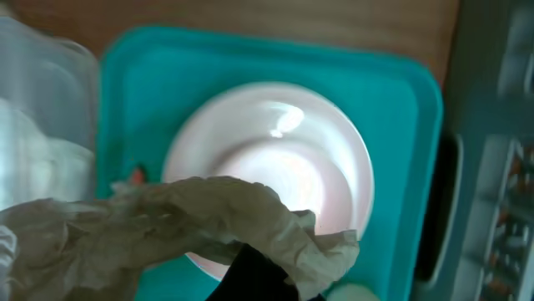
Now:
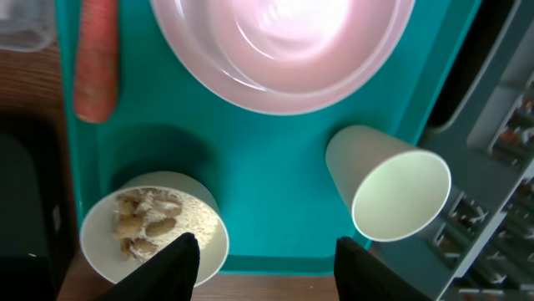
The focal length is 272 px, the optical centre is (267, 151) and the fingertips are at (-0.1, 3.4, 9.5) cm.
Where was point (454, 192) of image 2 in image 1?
out of view
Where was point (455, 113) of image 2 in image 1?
[437, 269]
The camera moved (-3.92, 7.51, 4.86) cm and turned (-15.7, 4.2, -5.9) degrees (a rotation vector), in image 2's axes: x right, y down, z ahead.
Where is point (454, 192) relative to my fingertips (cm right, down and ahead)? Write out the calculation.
Same point in image 1: out of view, so can't triangulate
Depth ≈ 22.7 cm
Right of the camera ≈ 15.8 cm
Down from the camera ≈ 3.5 cm
Offset = (right, down, depth) - fingertips = (15.8, 3.5, 22.7) - (-0.1, 3.4, 9.5) = (15.9, 0.1, 13.2) cm
Is that point where the fingertips would close? no
